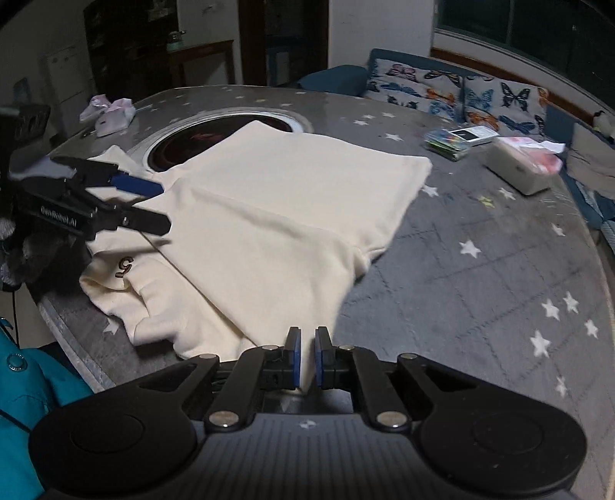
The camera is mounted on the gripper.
Which has the larger distance to the camera, point column 77, row 360 or point column 232, row 126? Point column 232, row 126
Estimate the camera's range to point column 236, row 27. 74.3 inches
Taking depth into account, what's the distance between point column 253, row 187 and point column 498, row 351? 10.9 inches
Give the depth of point column 253, row 187 relative to the camera. 11.6 inches
Please compute the straight-line distance between point column 232, row 126 and point column 158, row 48. 131.5 inches
